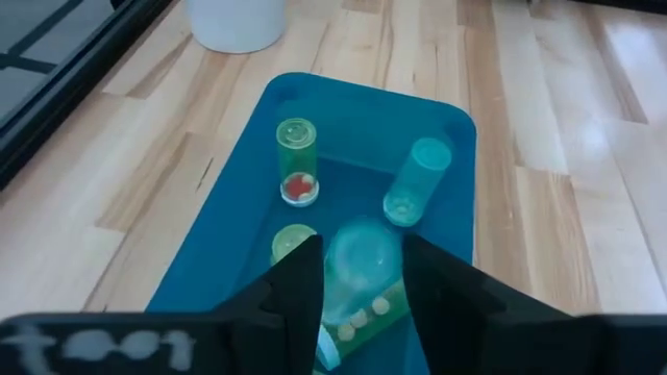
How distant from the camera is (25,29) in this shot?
5.380 feet

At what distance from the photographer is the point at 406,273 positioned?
9.8 cm

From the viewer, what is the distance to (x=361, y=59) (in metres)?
0.33

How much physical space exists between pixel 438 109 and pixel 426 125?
0.043 ft

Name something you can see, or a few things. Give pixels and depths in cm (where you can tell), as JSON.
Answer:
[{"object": "clear pill bottle", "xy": [359, 273]}, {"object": "teal bottle", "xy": [416, 182], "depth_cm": 19.6}, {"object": "yellow-green cap", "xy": [290, 242]}]

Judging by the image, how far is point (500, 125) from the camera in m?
0.29

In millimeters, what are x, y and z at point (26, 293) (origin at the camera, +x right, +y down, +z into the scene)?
(-178, 59, 192)

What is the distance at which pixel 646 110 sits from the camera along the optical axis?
1.043ft

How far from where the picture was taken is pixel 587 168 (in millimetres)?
273

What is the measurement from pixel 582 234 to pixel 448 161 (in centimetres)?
13.5

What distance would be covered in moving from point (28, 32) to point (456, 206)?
2.26 meters

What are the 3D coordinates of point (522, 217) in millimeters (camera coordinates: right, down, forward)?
(135, 19, 243)

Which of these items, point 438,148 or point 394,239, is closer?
point 438,148

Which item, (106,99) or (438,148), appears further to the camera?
(106,99)

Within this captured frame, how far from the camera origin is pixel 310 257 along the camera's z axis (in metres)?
0.09

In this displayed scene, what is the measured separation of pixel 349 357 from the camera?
183mm

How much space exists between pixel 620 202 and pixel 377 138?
0.643 feet
